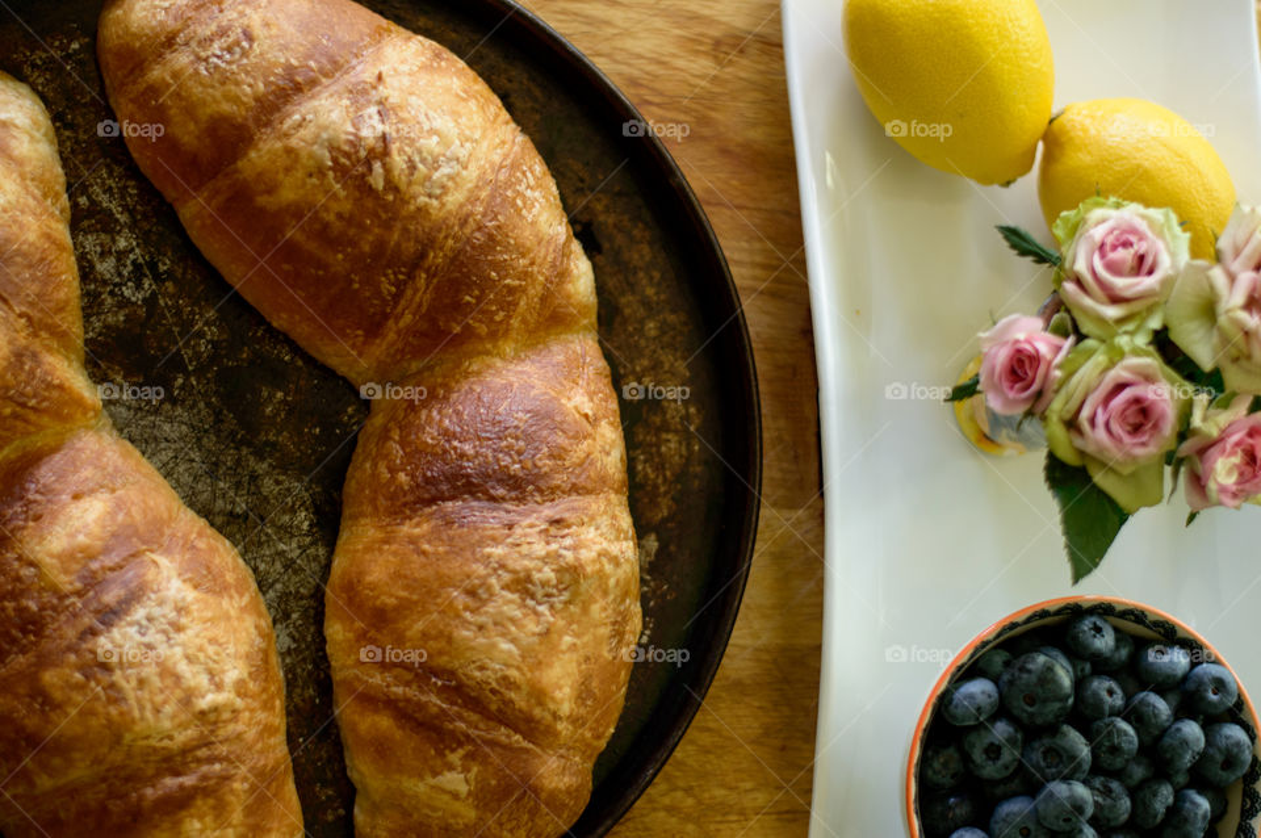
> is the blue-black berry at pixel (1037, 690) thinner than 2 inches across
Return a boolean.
True
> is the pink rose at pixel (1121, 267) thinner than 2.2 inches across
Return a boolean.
True
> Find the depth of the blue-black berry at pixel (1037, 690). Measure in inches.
15.6 inches, roughly.
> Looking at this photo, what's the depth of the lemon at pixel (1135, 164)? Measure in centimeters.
I'd say 41.8 centimeters.
